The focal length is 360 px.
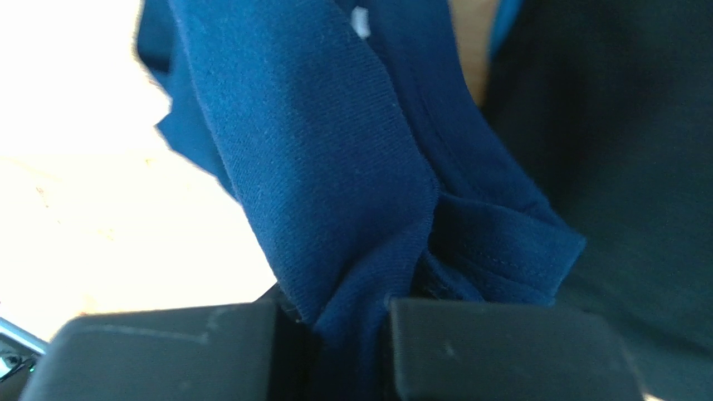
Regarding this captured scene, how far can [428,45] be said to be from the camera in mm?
154

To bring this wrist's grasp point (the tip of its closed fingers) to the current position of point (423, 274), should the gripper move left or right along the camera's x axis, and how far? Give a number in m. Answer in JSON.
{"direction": "right", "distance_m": 0.021}

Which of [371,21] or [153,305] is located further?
[153,305]

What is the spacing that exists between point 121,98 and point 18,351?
1.773 ft

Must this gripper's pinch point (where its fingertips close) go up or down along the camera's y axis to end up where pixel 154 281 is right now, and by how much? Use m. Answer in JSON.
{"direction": "down", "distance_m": 0.066}

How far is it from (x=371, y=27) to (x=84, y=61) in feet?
0.817

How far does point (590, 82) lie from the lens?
16.6cm

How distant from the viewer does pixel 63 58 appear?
279 mm

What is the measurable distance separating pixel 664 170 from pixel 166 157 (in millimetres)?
314

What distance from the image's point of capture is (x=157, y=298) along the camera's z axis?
1.222 ft

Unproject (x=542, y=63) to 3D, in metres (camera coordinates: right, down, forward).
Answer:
(0.093, -0.066, 0.174)

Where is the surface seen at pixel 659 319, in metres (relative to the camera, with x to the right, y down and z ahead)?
(0.158, 0.062, 0.183)

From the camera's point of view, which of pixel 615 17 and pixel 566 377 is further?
pixel 615 17

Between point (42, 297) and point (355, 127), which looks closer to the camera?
point (355, 127)

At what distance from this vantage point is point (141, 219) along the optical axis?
32.8cm

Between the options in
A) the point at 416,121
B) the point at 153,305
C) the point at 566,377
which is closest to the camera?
the point at 566,377

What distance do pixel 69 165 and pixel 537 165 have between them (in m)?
0.389

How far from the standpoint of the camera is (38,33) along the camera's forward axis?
0.276 meters

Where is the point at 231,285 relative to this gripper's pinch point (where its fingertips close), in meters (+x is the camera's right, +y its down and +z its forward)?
(-0.108, 0.060, 0.173)

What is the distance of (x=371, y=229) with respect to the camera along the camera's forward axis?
0.097m

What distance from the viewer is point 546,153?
0.612 ft

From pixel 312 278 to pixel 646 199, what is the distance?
0.170 m

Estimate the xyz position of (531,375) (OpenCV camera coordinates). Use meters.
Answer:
(0.015, 0.015, 0.030)

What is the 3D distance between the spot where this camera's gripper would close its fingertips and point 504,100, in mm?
114

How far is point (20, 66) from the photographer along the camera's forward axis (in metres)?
0.298

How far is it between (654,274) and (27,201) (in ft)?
1.779

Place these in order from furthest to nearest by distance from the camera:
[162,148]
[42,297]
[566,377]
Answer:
[42,297] > [162,148] > [566,377]
